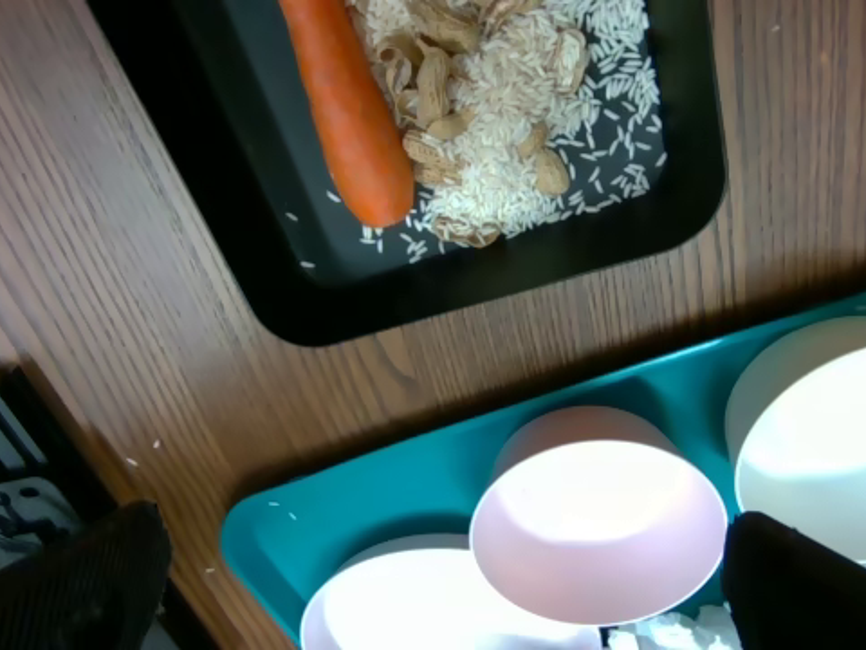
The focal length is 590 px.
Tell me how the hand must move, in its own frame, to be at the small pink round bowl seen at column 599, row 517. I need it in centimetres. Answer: Right: 8.4 cm, down: 16.5 cm, forward: 17.3 cm
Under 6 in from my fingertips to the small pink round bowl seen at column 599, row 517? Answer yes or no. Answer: No
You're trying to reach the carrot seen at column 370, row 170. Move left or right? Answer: Left
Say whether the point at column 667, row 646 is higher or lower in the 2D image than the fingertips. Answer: Lower
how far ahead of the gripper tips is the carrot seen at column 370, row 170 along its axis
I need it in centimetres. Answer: 15.3 cm
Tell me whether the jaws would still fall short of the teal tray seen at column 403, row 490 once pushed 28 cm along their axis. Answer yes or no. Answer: No
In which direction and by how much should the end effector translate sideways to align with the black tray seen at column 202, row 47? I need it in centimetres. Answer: Left: 9.5 cm
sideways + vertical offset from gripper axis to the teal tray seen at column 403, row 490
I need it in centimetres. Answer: Left: 2.5 cm, down: 15.5 cm
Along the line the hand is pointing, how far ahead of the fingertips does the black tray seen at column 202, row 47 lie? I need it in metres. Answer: 0.180 m
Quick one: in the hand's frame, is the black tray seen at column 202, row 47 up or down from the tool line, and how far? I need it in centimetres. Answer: Up: 7.0 cm
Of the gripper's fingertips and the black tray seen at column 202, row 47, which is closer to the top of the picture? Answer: The black tray seen at column 202, row 47
